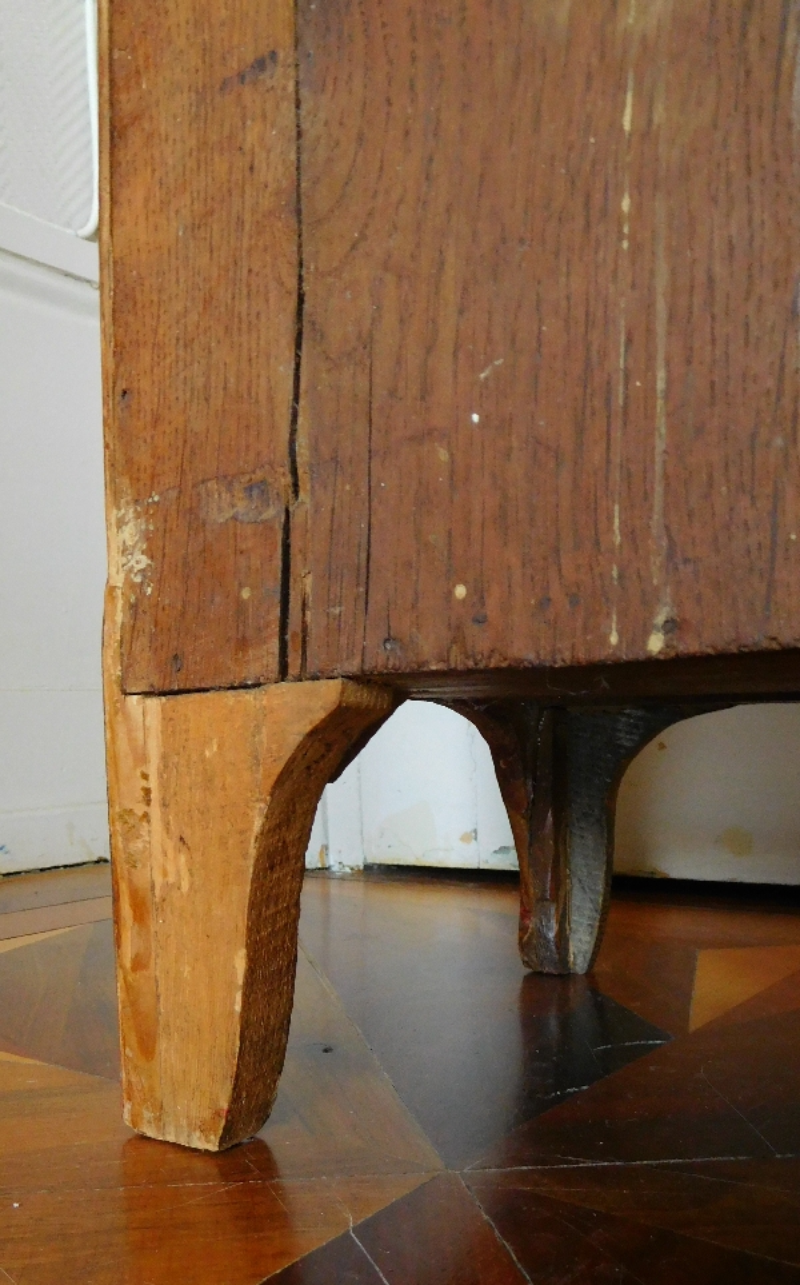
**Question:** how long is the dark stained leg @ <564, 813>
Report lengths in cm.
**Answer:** 12.9 centimeters

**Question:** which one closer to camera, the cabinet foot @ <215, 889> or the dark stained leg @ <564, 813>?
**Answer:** the cabinet foot

